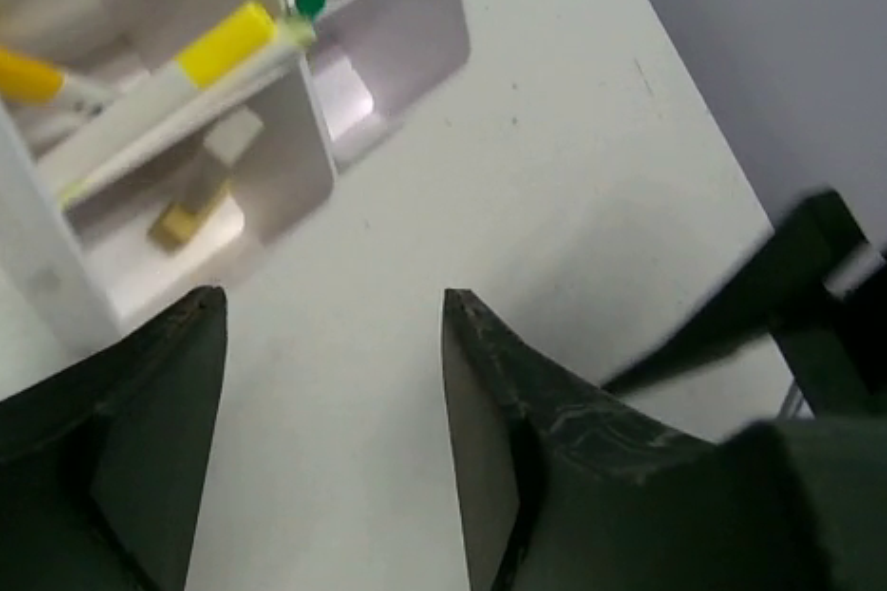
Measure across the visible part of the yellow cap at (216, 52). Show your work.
Physical size ≈ 3.1 cm
Endpoints: (188, 75), (268, 14)
Size in the image = √((268 - 188)² + (75 - 14)²) = 101 px
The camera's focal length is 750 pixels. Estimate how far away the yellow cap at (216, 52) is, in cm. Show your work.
Distance = focal length × physical size / size in the image = 750 × 3.1 / 101 = 23.0 cm
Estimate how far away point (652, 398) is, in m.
0.46
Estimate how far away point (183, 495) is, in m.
0.11
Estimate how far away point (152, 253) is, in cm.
29.4
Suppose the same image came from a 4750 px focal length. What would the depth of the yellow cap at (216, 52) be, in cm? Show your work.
Distance = focal length × physical size / size in the image = 4750 × 3.1 / 101 = 145.8 cm
